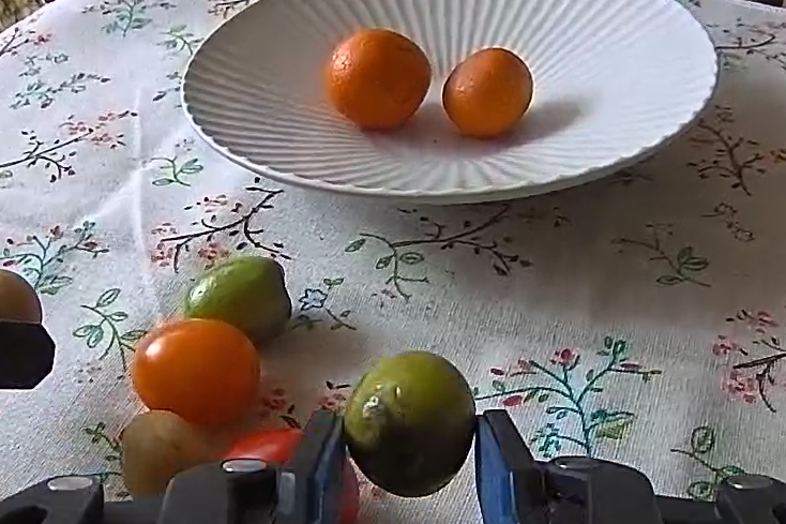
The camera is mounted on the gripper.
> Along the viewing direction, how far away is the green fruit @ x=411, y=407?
~0.134 metres
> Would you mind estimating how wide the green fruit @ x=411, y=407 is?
~0.023 metres
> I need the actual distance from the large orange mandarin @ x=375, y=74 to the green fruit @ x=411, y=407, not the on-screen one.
~0.193 metres
